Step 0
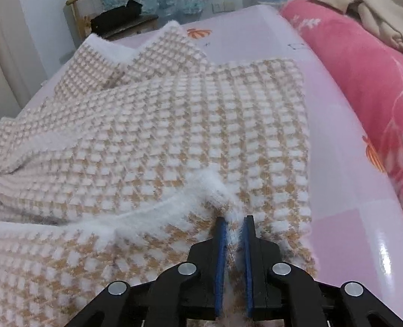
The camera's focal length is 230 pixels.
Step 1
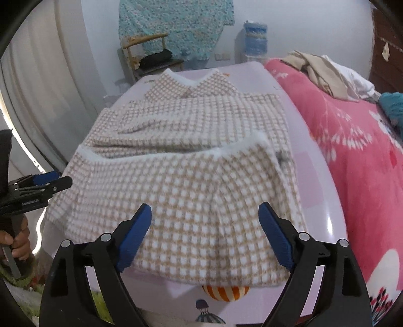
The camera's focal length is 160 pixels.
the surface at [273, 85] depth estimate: 34.7 cm
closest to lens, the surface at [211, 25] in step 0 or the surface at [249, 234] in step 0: The surface at [249, 234] in step 0
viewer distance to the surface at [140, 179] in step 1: 19.5 cm
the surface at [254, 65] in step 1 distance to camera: 47.4 cm
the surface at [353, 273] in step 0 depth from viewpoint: 9.5 cm
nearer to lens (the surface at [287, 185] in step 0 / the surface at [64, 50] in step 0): The surface at [287, 185] in step 0
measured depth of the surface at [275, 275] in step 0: 6.9 cm
